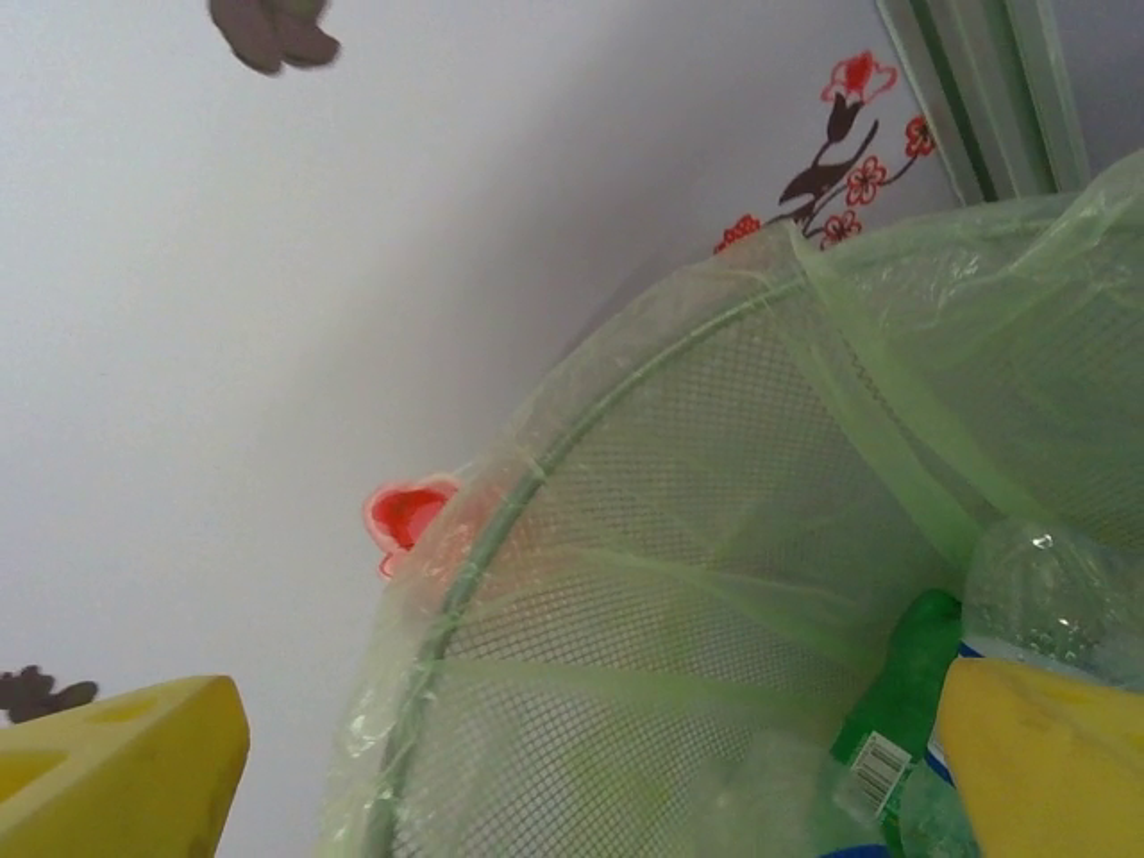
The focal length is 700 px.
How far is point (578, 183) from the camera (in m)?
0.242
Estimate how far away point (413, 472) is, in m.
0.277
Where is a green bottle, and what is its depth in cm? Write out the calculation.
Position in the image: (883, 737)
Edge pixels: (861, 814), (924, 592)
Apparent size = √((924 - 861)² + (814 - 592)²) = 231 px
Real size ≈ 9.2 cm
Depth = focal length × real size / apparent size = 700 × 9.2 / 231 = 27.9 cm
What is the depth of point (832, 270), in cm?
17.0
